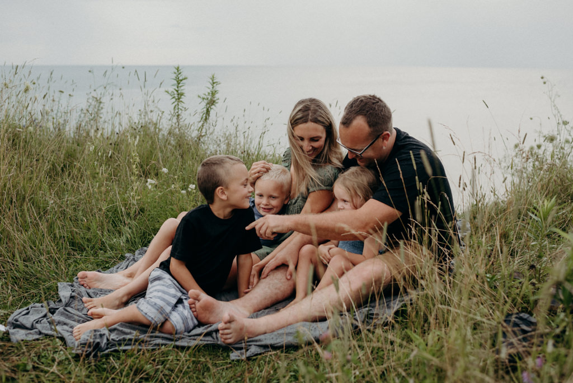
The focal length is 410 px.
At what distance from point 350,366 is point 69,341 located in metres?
1.71

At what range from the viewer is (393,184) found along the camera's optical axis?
2838 mm

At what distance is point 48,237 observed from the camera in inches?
144

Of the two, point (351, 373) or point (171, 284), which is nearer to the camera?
point (351, 373)

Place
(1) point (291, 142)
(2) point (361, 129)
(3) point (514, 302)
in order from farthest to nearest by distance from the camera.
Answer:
(1) point (291, 142)
(2) point (361, 129)
(3) point (514, 302)

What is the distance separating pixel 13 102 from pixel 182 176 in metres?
1.99

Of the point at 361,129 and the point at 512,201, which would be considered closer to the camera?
the point at 361,129

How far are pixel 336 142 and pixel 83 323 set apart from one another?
2.38m

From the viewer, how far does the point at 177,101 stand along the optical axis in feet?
18.9

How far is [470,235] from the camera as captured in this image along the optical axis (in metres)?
3.22

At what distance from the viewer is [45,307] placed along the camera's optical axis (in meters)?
2.93

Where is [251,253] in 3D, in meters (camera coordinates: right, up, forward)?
(-0.28, -0.50, 3.34)

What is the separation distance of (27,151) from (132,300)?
2.29 m

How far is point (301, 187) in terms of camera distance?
11.3ft

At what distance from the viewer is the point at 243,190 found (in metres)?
2.92

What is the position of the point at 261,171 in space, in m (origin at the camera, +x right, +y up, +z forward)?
(-0.21, 0.17, 3.46)

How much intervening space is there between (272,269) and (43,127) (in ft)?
11.6

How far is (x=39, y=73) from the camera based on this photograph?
16.7ft

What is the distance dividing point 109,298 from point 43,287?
28.4 inches

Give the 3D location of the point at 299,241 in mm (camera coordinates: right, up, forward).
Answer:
(99, -391, 3266)

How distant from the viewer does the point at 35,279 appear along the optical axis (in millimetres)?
3393

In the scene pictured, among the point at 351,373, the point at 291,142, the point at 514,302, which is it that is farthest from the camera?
the point at 291,142

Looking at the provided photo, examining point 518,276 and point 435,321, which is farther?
point 518,276
